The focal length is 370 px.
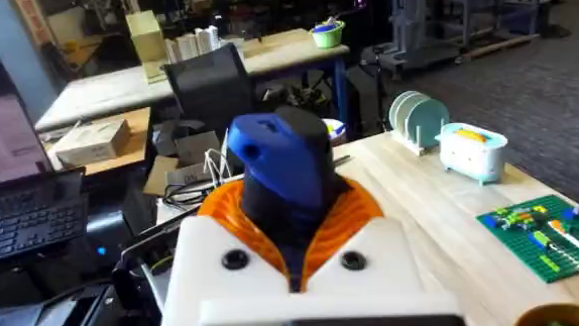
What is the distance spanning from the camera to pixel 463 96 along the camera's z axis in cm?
302.4

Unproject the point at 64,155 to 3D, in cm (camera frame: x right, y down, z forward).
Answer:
(-72.1, -2.3, 118.1)

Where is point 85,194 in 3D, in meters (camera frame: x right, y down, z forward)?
(-0.498, 0.076, 0.903)

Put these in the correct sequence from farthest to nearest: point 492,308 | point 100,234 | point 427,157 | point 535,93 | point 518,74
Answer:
1. point 518,74
2. point 535,93
3. point 100,234
4. point 427,157
5. point 492,308

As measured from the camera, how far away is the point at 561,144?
2.299 metres

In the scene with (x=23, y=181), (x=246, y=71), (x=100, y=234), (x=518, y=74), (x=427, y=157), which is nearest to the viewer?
(x=427, y=157)

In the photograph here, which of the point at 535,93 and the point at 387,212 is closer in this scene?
the point at 387,212

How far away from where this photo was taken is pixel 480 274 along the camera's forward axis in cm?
56.5

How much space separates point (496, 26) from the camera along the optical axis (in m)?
3.926

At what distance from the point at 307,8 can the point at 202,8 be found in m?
1.077

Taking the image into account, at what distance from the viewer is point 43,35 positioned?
2.845 metres

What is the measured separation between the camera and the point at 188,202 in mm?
812

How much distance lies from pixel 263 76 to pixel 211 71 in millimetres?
329

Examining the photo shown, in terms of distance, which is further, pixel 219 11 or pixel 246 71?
pixel 219 11

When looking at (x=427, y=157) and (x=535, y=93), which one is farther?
(x=535, y=93)

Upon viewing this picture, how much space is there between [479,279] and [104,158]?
3.642ft

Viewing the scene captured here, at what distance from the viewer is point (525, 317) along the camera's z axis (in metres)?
0.397

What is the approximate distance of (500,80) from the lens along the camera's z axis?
3.173 m

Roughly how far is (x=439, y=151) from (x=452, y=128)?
0.257 feet

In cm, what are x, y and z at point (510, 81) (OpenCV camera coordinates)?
(188.7, -69.8, 312.4)

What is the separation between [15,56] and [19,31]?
0.599 ft

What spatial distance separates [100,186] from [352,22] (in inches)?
124.45

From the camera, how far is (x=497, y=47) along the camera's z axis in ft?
12.294
